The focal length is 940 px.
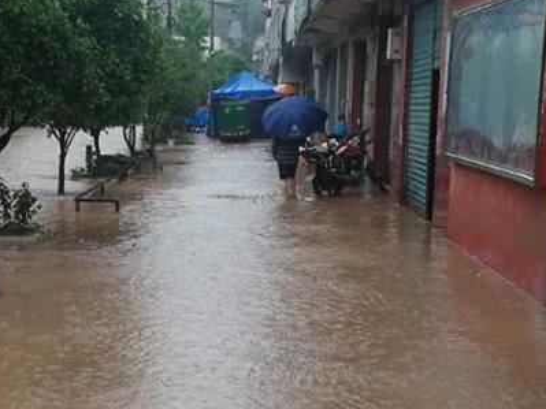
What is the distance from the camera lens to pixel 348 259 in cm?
1091

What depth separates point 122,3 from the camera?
12523mm

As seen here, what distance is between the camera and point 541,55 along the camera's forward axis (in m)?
8.79

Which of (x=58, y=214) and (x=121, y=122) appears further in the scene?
(x=121, y=122)

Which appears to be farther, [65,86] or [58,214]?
[58,214]

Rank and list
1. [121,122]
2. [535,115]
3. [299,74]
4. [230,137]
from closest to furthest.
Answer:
[535,115]
[121,122]
[230,137]
[299,74]

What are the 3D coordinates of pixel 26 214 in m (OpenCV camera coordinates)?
(-3.29, 0.13, 12.24)

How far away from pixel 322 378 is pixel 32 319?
2.65 meters

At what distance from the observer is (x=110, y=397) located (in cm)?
567

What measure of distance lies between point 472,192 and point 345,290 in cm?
266

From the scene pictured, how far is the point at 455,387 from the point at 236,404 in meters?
1.43

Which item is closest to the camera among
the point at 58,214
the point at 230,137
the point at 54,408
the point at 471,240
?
the point at 54,408

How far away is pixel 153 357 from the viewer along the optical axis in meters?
6.58

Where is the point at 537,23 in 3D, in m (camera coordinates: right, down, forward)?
(2.35, -1.64, 8.91)

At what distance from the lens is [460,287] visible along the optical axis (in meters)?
9.38

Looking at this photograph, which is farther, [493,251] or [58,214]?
[58,214]

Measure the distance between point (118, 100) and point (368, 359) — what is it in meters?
8.01

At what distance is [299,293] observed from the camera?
8925mm

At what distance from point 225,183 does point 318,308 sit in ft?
40.7

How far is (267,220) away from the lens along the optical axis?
14.2 metres

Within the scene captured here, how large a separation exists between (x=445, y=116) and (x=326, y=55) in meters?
21.4

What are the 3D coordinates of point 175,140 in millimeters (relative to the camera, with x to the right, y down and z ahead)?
(-4080, -2701, 39111)

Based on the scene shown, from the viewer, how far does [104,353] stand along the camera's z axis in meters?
6.63
